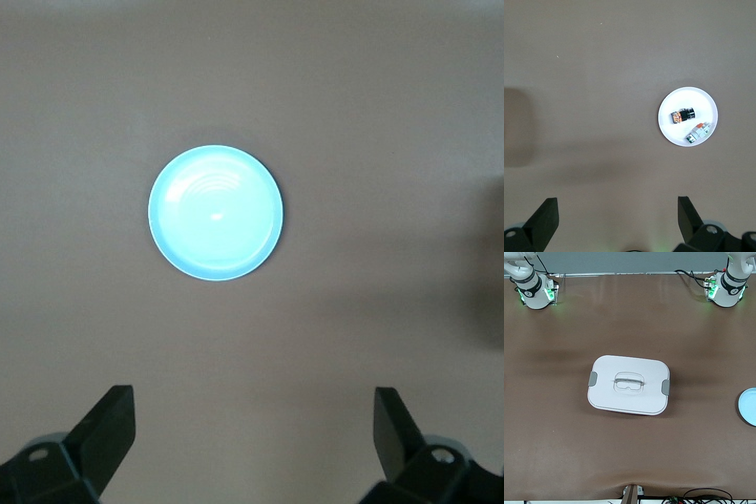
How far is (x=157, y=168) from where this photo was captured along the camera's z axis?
1.910 ft

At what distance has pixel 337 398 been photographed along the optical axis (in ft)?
1.954

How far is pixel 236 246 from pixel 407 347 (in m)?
0.290

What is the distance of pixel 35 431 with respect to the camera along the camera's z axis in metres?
0.642

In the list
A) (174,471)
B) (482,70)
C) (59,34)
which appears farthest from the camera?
(174,471)

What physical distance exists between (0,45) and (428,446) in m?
0.701

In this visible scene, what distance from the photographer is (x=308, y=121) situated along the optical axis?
1.829 ft

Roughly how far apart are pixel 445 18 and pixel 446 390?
0.523 m

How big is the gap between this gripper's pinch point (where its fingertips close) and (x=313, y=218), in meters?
0.431

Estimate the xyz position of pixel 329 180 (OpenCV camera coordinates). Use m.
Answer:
(0.108, -0.099, 0.563)

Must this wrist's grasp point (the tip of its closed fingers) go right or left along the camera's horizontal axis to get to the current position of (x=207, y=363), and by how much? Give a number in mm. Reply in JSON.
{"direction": "left", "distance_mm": 66}

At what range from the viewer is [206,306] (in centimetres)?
59.8

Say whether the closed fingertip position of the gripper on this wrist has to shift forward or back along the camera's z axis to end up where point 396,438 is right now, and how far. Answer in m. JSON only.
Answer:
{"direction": "back", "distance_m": 0.048}

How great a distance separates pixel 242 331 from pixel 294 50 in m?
0.398

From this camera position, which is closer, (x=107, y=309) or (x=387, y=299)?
(x=387, y=299)

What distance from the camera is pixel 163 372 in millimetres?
614

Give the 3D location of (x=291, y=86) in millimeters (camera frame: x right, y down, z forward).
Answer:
(54, -226, 554)

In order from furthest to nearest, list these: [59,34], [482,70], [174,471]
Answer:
[174,471], [59,34], [482,70]

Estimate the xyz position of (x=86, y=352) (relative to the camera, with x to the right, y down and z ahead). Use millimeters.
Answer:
(-246, 150, 621)

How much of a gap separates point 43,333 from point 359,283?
18.61 inches

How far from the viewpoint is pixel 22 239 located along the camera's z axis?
0.610 metres

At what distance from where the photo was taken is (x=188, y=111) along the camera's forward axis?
57.0cm

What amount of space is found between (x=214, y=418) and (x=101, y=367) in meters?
0.186

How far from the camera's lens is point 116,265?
602 mm

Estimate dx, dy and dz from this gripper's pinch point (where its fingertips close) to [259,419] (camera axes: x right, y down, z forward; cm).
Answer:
(1.2, 18.8, 44.5)

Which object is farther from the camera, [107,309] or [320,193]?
[107,309]

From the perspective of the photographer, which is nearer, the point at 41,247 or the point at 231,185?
the point at 231,185
